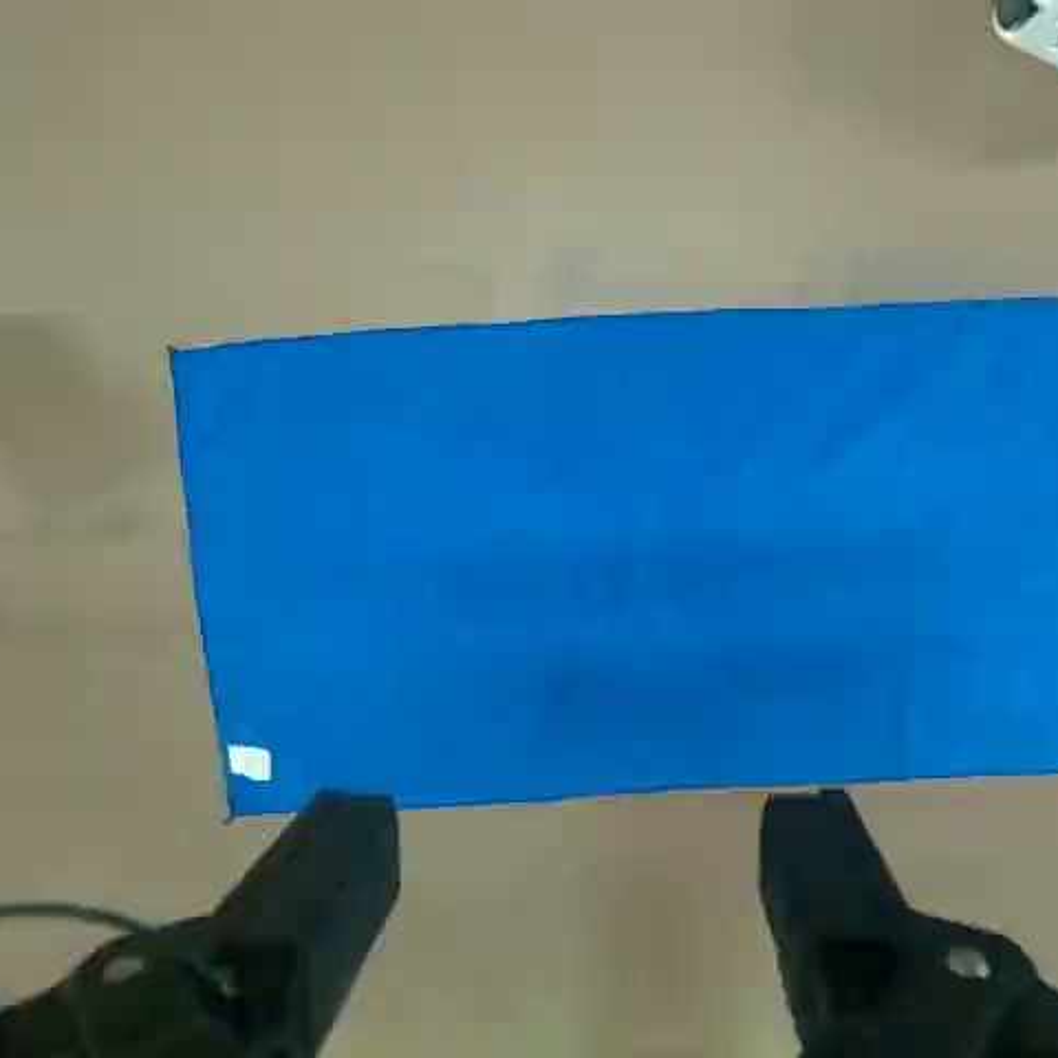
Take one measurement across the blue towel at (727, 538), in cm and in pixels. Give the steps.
Real span ≈ 33.8 cm
Endpoints: (716, 311), (739, 784)
Apparent span = √((739 - 716)² + (784 - 311)²) = 474 px
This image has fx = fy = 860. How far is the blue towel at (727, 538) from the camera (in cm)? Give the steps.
Depth = focal length · real span / apparent span = 860 · 33.8 / 474 = 61.3 cm
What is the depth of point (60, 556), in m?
0.602
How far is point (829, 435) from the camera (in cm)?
58.2
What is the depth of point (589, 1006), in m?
0.663
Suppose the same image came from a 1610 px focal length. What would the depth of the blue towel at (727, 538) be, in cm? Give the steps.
Depth = focal length · real span / apparent span = 1610 · 33.8 / 474 = 114.8 cm
